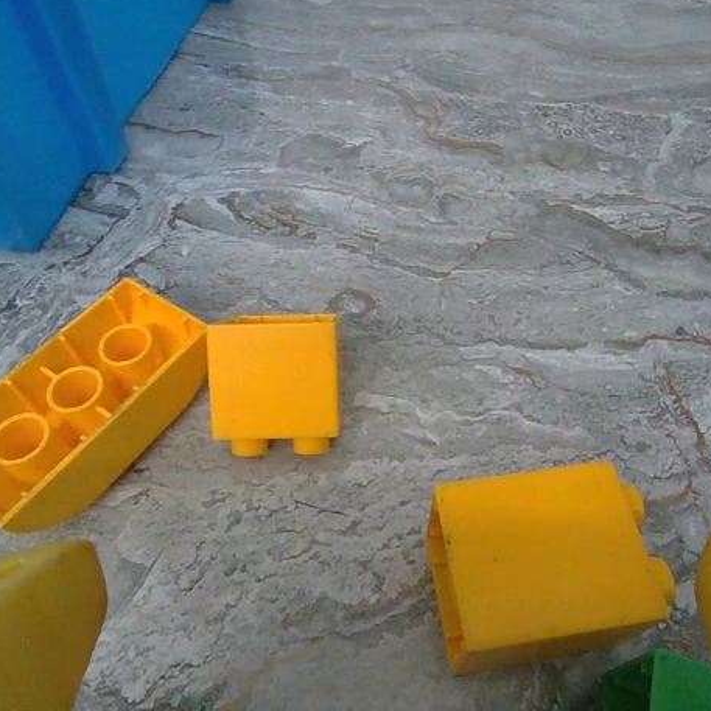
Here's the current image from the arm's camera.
(1) Turn the image a quarter turn counterclockwise. Which of the squarish orange brick seen at (542, 563) or the long orange brick seen at (59, 423) would then be further left?
a) the squarish orange brick b) the long orange brick
Solution: b) the long orange brick
(2) If this image had been mistakenly mirrored left-to-right, on which side of the squarish orange brick seen at (542, 563) would the long orange brick seen at (59, 423) appear, left or right?
a) left b) right
Solution: b) right
(3) Which side edge of the image, left or right, would the long orange brick seen at (59, 423) reach if pushed sideways along the longest route out?
a) left b) right
Solution: b) right
(4) To set a cup down right next to the squarish orange brick seen at (542, 563), which side of the image should it go on, left or right?
a) right b) left
Solution: a) right
